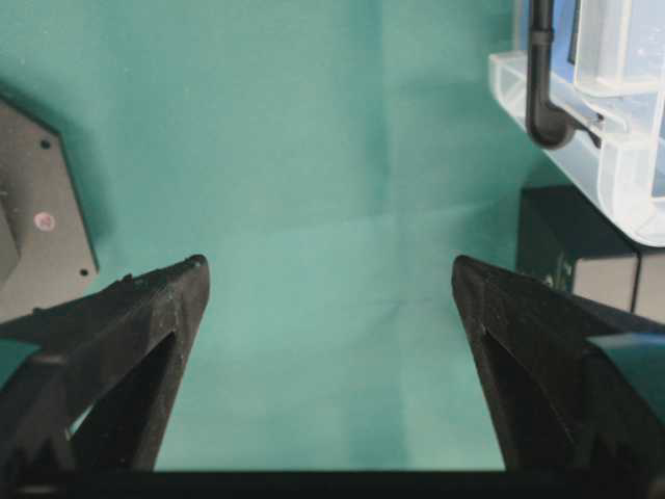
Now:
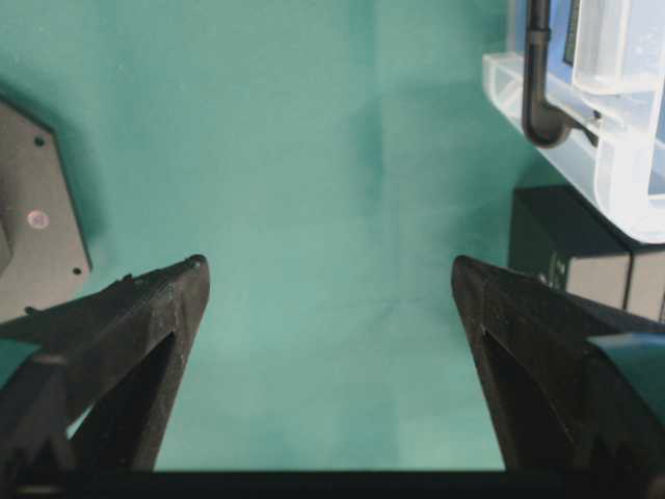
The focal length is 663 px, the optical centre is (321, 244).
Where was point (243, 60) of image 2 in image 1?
[248, 61]
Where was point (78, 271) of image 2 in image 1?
[85, 273]
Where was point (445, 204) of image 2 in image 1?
[451, 204]
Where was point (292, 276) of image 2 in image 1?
[298, 276]
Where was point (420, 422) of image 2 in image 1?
[428, 423]
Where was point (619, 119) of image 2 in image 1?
[622, 120]
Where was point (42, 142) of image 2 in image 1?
[48, 145]
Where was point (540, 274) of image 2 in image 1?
[548, 276]
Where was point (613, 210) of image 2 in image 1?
[616, 212]
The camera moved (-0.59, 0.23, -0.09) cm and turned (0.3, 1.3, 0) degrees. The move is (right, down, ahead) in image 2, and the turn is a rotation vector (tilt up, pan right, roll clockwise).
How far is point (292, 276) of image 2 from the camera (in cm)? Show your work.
In image 1: (298, 276)
Lens distortion: small
With the camera's turn undone = (298, 276) rotated by (-0.3, -1.3, 0) degrees = (283, 280)
Disparity in x = 283 - 292 = -9 px, too small to triangulate
Depth by eye: about 41.9 cm
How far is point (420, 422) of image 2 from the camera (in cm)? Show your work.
In image 1: (428, 423)
Lens distortion: small
With the camera's turn undone = (428, 423) rotated by (-0.3, -1.3, 0) degrees = (413, 426)
Disparity in x = 413 - 420 = -7 px, too small to triangulate
Depth by eye: about 48.9 cm
